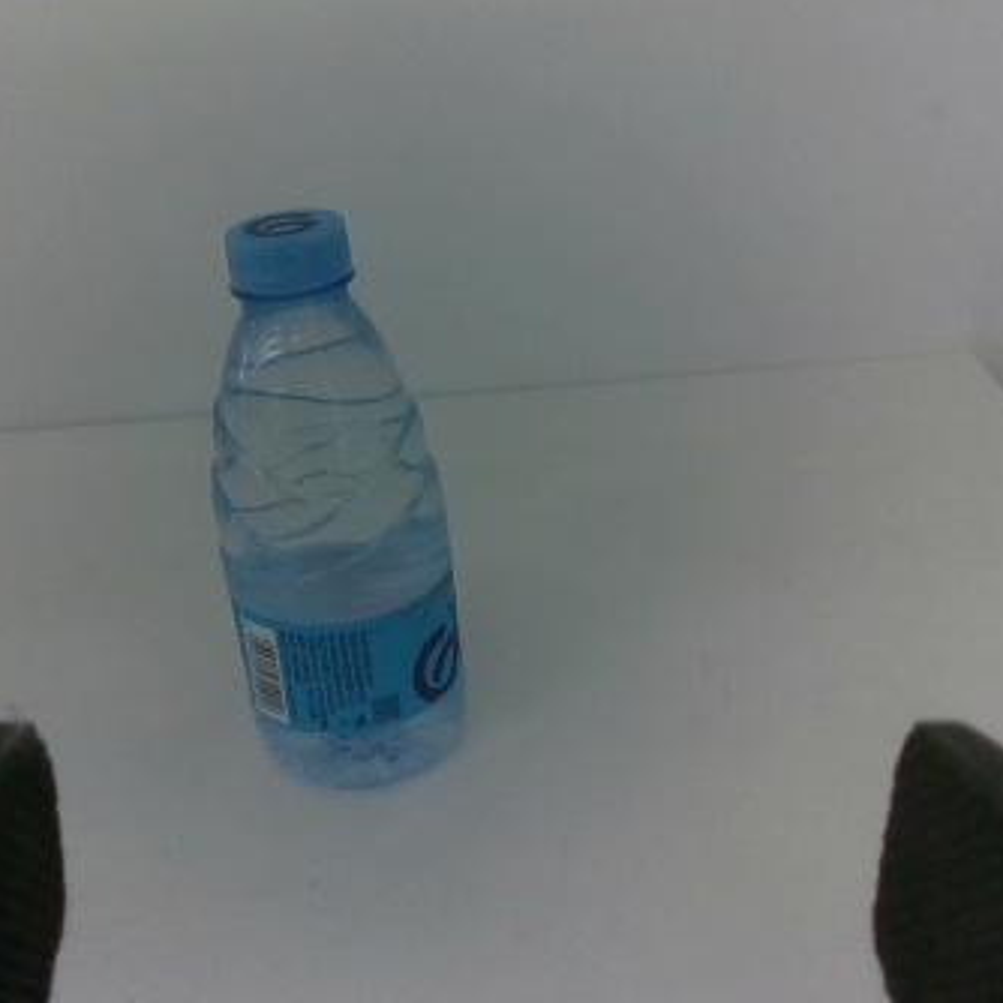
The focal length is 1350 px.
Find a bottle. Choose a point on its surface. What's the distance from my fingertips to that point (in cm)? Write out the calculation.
Where the fingertips would meet: pixel (463, 835), depth: about 11.9 cm
Bottle: pixel (334, 554), depth: about 35.7 cm
Ahead = object depth - fingertip depth = 35.7 - 11.9 = 23.8 cm
Right of the fingertips: about -1.9 cm
Down from the fingertips: about -1.0 cm
Total distance = sqrt(ahead^2 + right^2 + down^2) = sqrt(23.8^2 + (-1.9)^2 + (-1.0)^2) = 23.9 cm
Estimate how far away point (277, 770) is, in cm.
40.6
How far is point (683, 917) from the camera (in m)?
0.336
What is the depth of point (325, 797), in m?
0.393
